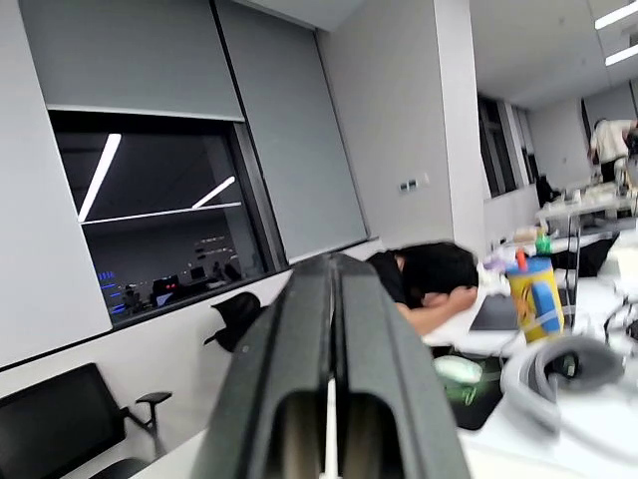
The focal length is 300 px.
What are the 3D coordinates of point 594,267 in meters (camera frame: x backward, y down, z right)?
(-1.015, 0.051, 0.905)

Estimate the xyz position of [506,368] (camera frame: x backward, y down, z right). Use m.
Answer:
(-0.533, 0.203, 0.319)

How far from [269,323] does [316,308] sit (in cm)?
1.1

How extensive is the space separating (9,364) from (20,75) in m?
1.333

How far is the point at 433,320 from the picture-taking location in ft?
3.163

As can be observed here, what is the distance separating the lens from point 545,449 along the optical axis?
1.423 feet

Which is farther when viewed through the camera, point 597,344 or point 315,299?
point 597,344

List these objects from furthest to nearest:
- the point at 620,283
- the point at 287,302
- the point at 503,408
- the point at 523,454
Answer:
the point at 620,283 > the point at 503,408 > the point at 523,454 > the point at 287,302

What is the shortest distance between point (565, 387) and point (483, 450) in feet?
0.646

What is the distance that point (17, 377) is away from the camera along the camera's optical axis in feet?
3.888

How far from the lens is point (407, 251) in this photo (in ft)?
3.885

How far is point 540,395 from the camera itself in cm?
45.4

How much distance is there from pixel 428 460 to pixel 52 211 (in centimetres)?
191.5

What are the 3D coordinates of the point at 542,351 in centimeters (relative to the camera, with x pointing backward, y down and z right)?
(-49.0, 16.0, 35.1)

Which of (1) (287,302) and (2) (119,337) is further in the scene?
(2) (119,337)

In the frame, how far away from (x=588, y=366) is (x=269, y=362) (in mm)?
671

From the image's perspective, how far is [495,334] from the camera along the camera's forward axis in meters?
0.829

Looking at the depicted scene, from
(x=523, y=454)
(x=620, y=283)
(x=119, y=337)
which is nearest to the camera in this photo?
(x=523, y=454)

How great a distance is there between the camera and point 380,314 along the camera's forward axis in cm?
6.9

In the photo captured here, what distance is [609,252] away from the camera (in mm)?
1006

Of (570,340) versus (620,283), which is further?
(620,283)

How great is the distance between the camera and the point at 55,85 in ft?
5.141

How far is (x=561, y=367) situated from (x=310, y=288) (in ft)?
2.109
